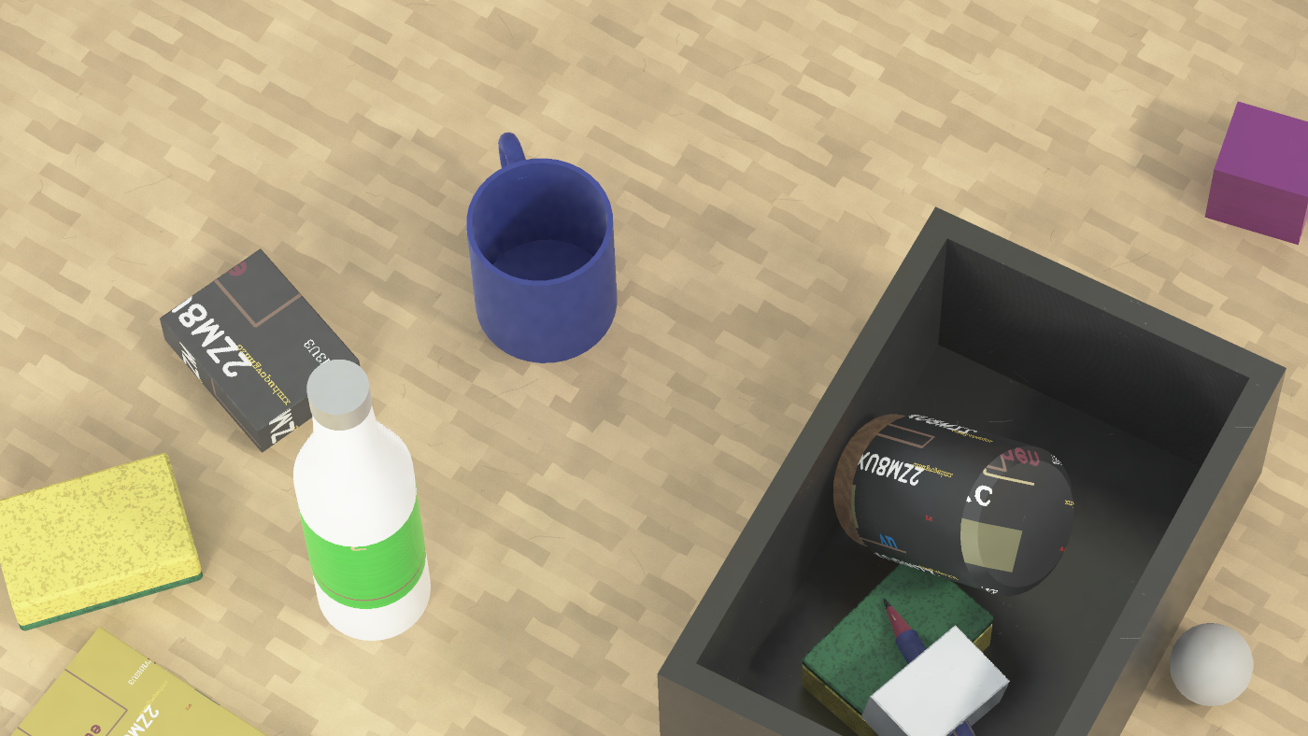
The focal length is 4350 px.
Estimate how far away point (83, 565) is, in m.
2.271
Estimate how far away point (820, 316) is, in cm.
236.6
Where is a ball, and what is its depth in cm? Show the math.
Pixel: (1211, 664)
Edge pixels: (1170, 664), (1252, 664)
Apparent size = 1252 - 1170 = 82 px
Physical size ≈ 4.2 cm
Depth = focal length · physical size / apparent size = 4350 · 4.2 / 82 = 222.8 cm
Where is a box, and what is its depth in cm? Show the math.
Pixel: (254, 346)
Edge pixels: (208, 390), (309, 304)
Apparent size = √((309 - 208)² + (390 - 304)²) = 133 px
Physical size ≈ 7.2 cm
Depth = focal length · physical size / apparent size = 4350 · 7.2 / 133 = 235.5 cm
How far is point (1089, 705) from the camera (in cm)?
212.7
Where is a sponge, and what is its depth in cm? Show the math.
Pixel: (95, 542)
Edge pixels: (75, 478), (112, 605)
Apparent size = √((112 - 75)² + (605 - 478)²) = 132 px
Physical size ≈ 7.0 cm
Depth = focal length · physical size / apparent size = 4350 · 7.0 / 132 = 230.7 cm
